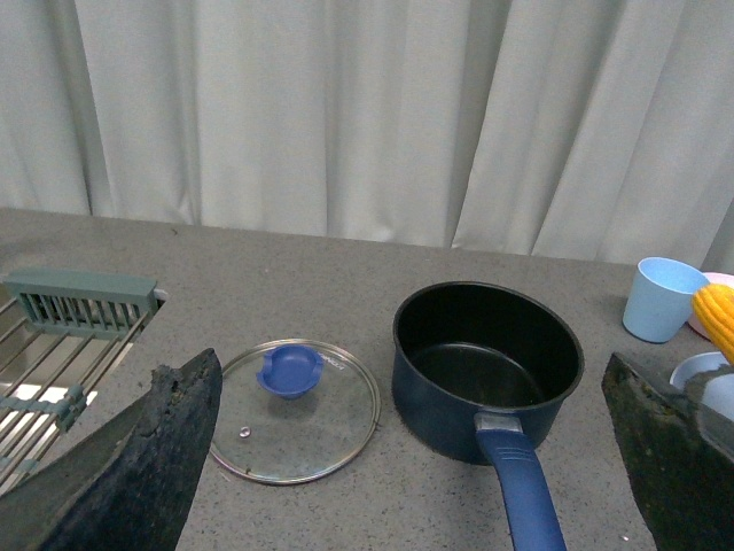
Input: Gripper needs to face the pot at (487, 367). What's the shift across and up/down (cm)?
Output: right 12.1cm; down 25.7cm
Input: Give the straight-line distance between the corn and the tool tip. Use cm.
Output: 39.7cm
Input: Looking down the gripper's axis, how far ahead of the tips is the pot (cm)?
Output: 30.0cm
